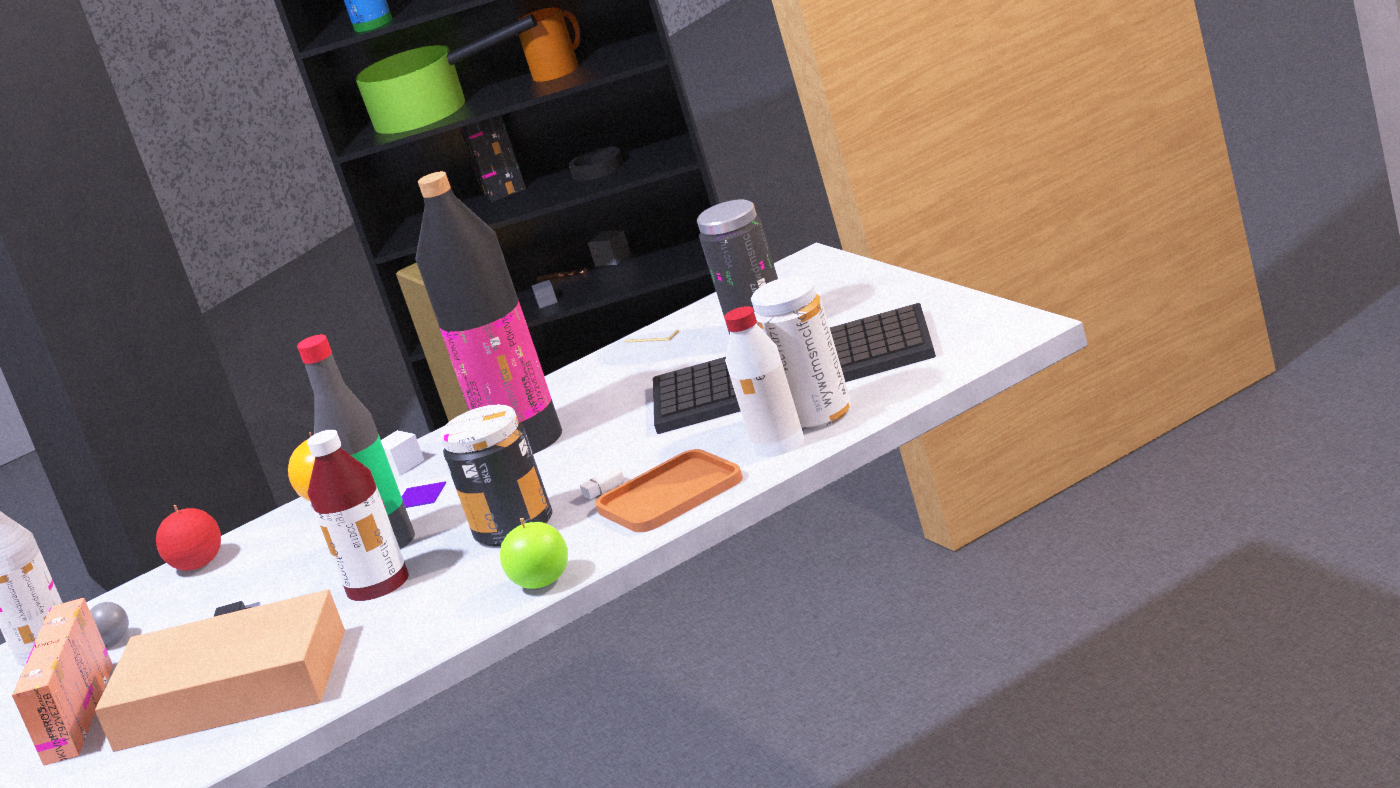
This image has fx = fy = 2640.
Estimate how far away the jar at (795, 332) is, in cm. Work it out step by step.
Real size: about 15.4 cm
Opposite edges: (778, 279), (826, 425)
Size in pixels = sqrt((826 - 778)^2 + (425 - 279)^2) = 154 px
Distance from the camera = focal length * real size / size in pixels = 2640 * 15.4 / 154 = 264.0 cm
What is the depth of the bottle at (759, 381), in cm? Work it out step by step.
Real size: about 15.5 cm
Opposite edges: (737, 308), (782, 454)
Size in pixels = sqrt((782 - 737)^2 + (454 - 308)^2) = 153 px
Distance from the camera = focal length * real size / size in pixels = 2640 * 15.5 / 153 = 267.5 cm
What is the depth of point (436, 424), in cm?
471.6
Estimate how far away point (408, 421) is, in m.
4.92
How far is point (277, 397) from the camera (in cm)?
523.9
